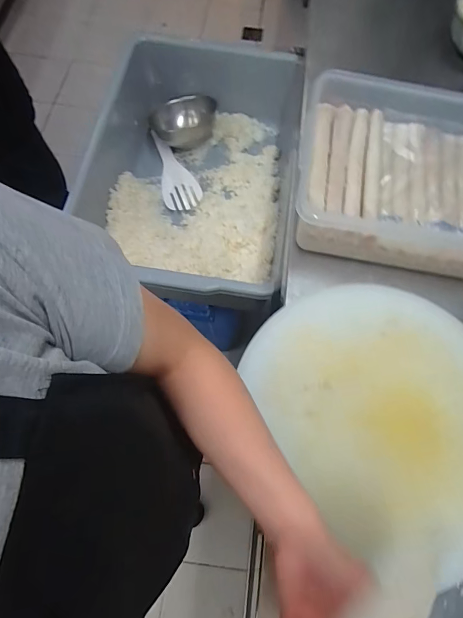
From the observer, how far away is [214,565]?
1103 millimetres

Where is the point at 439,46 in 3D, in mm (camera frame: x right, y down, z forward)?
(425, -526, 762)

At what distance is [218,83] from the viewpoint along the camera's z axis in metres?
0.910

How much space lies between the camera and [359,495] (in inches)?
14.86

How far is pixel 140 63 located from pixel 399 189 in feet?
2.310

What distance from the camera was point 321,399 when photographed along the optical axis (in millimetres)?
451

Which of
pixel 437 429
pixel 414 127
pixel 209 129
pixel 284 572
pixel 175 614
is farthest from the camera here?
pixel 175 614

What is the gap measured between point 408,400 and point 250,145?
758 mm

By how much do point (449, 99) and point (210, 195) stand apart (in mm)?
516

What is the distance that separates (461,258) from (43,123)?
1932 mm

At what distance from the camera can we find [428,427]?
43.6 centimetres

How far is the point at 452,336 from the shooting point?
495 millimetres

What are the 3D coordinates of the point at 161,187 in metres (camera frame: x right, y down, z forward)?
(-0.163, -0.287, 0.914)

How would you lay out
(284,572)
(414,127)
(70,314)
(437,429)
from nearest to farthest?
(70,314) < (284,572) < (437,429) < (414,127)

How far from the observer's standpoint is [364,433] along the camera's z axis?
426mm

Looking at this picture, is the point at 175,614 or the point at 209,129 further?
the point at 175,614

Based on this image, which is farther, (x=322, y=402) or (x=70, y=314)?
(x=322, y=402)

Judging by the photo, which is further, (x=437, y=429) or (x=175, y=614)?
(x=175, y=614)

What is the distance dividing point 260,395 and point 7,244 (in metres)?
0.336

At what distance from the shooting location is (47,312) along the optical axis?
0.631ft

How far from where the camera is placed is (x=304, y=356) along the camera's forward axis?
471mm

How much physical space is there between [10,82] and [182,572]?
1.485m

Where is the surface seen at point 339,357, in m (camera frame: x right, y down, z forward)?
(0.145, 0.066, 0.474)
